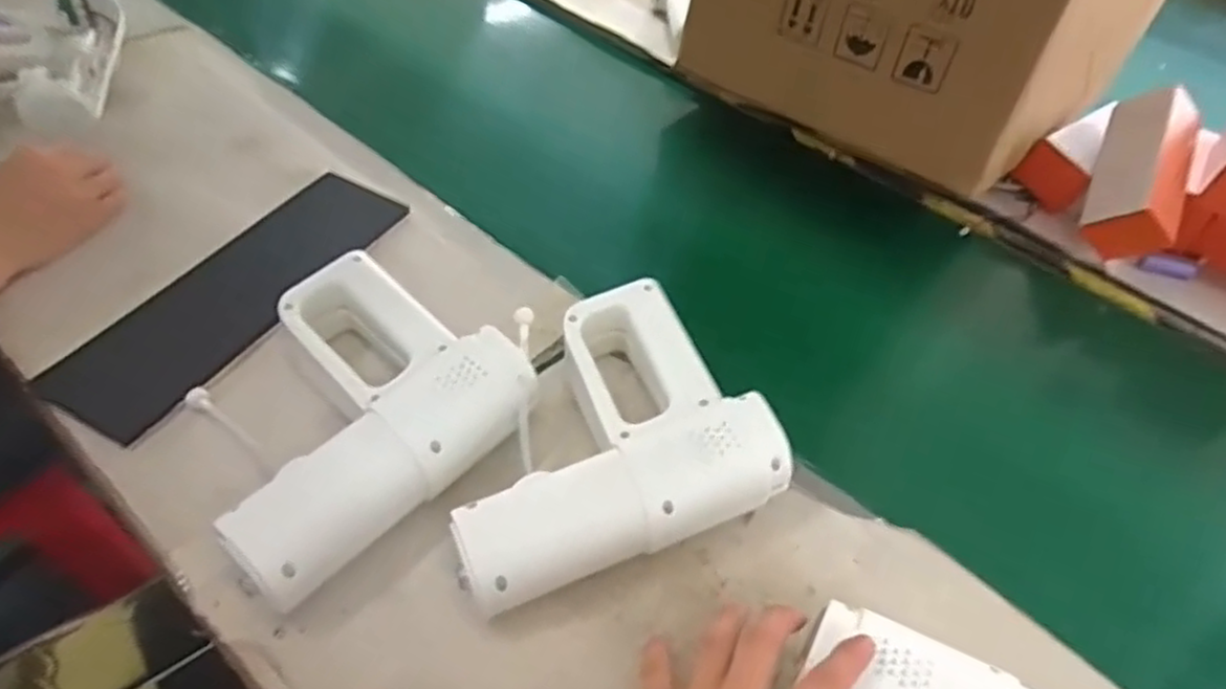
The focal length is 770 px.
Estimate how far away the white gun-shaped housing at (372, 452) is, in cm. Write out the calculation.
Edge pixels: (225, 550), (502, 332)
True size: about 23.4 cm
Apparent size = sqrt((502 - 225)^2 + (550 - 332)^2) = 352 px
Depth = focal length * true size / apparent size = 770 * 23.4 / 352 = 51.2 cm
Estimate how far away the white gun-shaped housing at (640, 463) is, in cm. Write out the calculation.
Edge pixels: (450, 529), (764, 398)
True size: about 22.8 cm
Apparent size = sqrt((764 - 450)^2 + (529 - 398)^2) = 340 px
Depth = focal length * true size / apparent size = 770 * 22.8 / 340 = 51.6 cm
